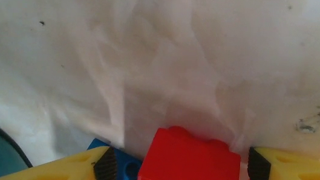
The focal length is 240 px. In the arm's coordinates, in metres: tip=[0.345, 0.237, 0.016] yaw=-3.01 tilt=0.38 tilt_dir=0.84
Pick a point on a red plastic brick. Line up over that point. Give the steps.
Red plastic brick: at (188, 168)
Spot straight below the gripper: (183, 158)
Gap right in the picture ≈ 0.005 m
Gap up in the picture ≈ 0.014 m (as if seen from straight overhead; perspective puts the point's pixel below the landing spot)
Picture right, in the arm's axes = (cos(yaw), sin(yaw)) = (cos(-3.01), sin(-3.01)) = (-0.991, -0.131)
Picture up, in the arm's axes = (-sin(yaw), cos(yaw)) = (0.131, -0.991)
Move = gap right × picture right + gap up × picture up = 0.005 × (-0.991, -0.131) + 0.014 × (0.131, -0.991) = (-0.003, -0.015) m
Target = tip + move = (0.345, 0.237) + (-0.003, -0.015) = (0.342, 0.222) m
Length of the move = √((-0.003)² + (-0.015)²) = 0.015 m
Lined up to begin with (within 0.02 m)? 0.015 < 0.02, so yes
